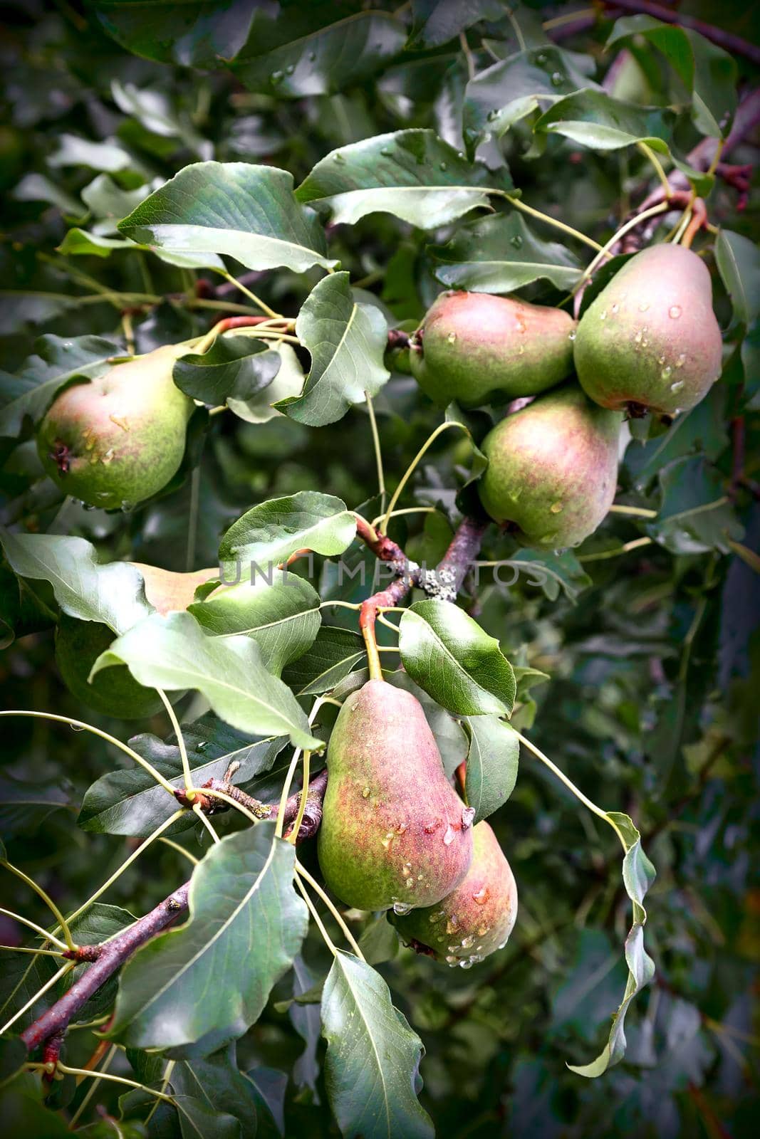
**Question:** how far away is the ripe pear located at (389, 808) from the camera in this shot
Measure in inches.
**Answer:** 17.8

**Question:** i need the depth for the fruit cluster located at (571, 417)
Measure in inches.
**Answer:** 22.6

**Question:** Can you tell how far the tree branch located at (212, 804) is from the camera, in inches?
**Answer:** 18.5

